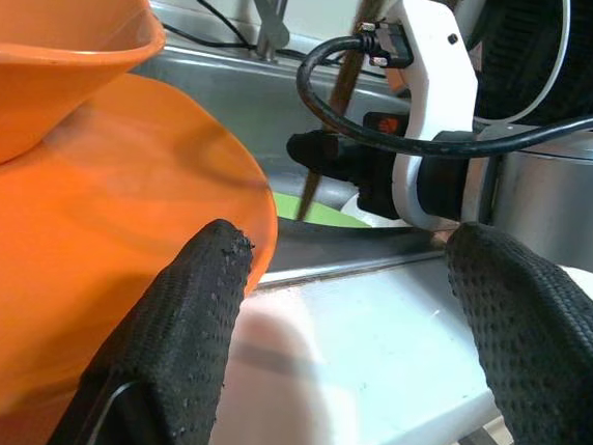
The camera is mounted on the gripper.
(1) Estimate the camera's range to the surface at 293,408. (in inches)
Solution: Looks like 4.9 inches.
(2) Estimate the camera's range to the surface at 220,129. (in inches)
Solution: Looks like 8.6 inches.
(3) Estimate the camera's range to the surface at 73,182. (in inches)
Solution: Looks like 6.2 inches.
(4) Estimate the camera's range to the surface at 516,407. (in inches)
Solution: Looks like 2.8 inches.
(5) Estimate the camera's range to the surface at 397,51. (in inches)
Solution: Looks like 7.5 inches.
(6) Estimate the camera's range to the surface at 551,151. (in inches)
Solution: Looks like 6.3 inches.
